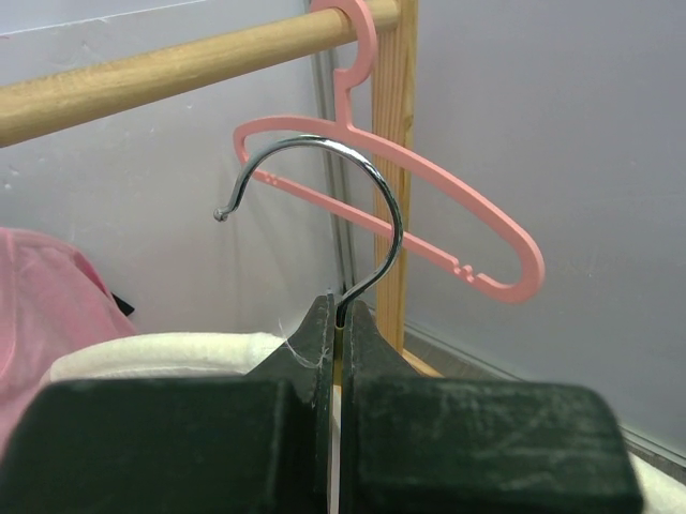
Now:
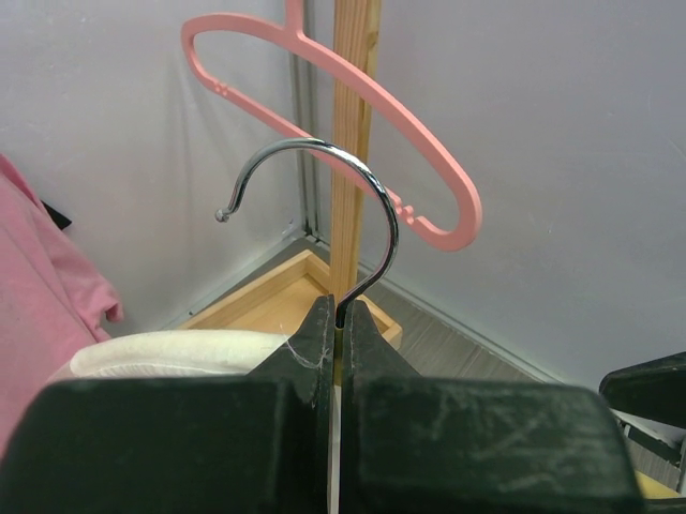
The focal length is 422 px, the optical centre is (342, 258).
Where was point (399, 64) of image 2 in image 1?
[424, 136]
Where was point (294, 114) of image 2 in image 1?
[327, 187]
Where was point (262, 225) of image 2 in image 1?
[303, 293]
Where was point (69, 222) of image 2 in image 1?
[132, 309]
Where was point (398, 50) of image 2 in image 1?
[422, 124]
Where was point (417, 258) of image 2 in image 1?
[457, 312]
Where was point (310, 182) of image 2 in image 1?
[345, 248]
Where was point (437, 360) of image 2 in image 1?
hidden
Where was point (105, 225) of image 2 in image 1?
[166, 307]
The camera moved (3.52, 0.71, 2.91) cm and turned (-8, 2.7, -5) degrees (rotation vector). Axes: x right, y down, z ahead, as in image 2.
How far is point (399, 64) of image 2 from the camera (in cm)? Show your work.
Same point in image 1: (424, 136)
Lens distortion: small
With the camera's turn undone = (424, 136) rotated by (8, -2.7, 5) degrees = (421, 78)
Parallax in x = 421 − 399 = 22 px
Pixels from centre = 421 − 342 = 79 px
Depth = (focal length × move right − pixels from centre × move ahead) ÷ parallax = (422 × 3.52 − 79 × 2.91) ÷ 22 = (1485.44 − 229.89) ÷ 22 = 1255.55 ÷ 22 = 57.1 cm
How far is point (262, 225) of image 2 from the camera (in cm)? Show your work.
Same point in image 1: (303, 293)
Lens distortion: small
With the camera's turn undone = (303, 293) rotated by (8, -2.7, 5) degrees = (283, 230)
Parallax in x = 283 − 262 = 21 px
Pixels from centre = 283 − 342 = -59 px
Depth = (focal length × move right − pixels from centre × move ahead) ÷ parallax = (422 × 3.52 − (-59) × 2.91) ÷ 21 = (1485.44 − (-171.69)) ÷ 21 = 1657.13 ÷ 21 = 78.9 cm
